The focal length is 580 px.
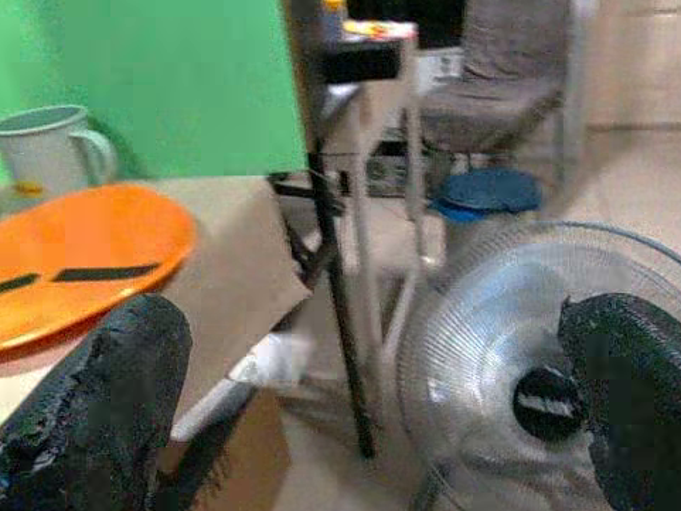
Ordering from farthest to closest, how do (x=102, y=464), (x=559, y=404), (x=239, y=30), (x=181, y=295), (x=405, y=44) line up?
(x=405, y=44), (x=559, y=404), (x=239, y=30), (x=181, y=295), (x=102, y=464)

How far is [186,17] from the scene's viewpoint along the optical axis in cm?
46.3

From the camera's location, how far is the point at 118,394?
73 mm

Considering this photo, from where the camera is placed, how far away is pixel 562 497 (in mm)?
696

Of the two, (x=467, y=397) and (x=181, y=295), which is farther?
(x=467, y=397)

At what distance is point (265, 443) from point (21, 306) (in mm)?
661

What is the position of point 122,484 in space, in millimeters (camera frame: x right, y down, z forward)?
(-28, 29, 72)

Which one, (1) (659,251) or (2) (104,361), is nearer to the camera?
(2) (104,361)

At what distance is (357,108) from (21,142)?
50.1cm

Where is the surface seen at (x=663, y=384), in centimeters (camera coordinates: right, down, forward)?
(4.0, 1.6, 7.1)

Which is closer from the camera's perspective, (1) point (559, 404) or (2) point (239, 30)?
(2) point (239, 30)

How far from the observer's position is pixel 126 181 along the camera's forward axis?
560 mm

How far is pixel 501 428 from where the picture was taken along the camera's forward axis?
72.8 centimetres

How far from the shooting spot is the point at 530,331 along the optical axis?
772mm

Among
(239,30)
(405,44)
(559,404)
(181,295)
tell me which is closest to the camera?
(181,295)

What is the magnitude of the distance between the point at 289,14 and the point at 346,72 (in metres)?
0.366

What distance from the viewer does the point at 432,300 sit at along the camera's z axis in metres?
0.796

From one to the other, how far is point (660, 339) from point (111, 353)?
0.238 ft

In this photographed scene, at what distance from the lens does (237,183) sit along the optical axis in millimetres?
513

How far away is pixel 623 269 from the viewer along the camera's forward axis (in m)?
0.708

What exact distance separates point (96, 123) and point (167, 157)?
0.249 ft

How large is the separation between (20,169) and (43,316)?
0.214 m

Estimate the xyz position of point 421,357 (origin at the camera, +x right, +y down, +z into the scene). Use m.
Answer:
(0.111, 0.141, 0.792)
